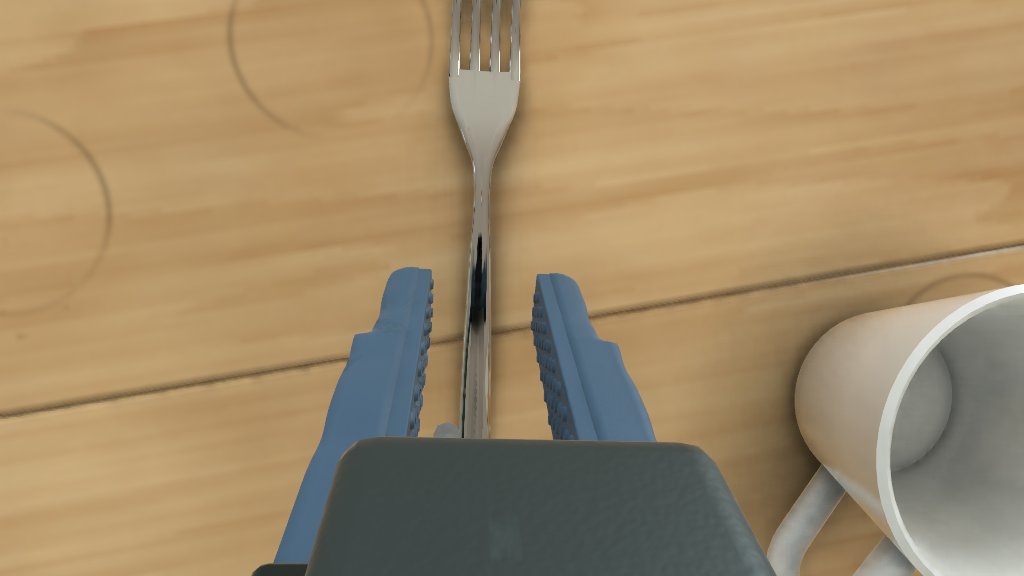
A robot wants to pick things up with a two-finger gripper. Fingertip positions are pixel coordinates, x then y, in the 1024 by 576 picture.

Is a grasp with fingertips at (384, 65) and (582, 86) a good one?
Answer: No

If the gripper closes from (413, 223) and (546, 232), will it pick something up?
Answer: Yes

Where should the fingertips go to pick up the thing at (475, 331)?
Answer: [[435, 253], [521, 253]]

